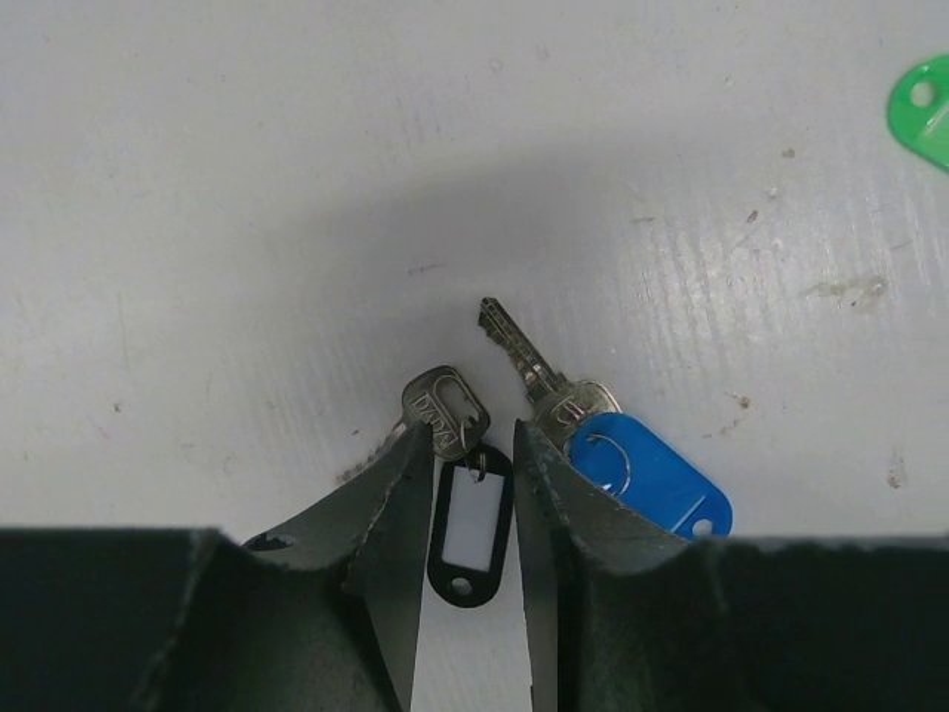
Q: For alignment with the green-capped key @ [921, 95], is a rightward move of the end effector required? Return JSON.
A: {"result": true}
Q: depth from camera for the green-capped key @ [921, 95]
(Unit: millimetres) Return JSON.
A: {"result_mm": 135}
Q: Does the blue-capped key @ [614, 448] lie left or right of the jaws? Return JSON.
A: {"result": "right"}
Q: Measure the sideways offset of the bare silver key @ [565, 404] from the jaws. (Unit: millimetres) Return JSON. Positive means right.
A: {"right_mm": 24}
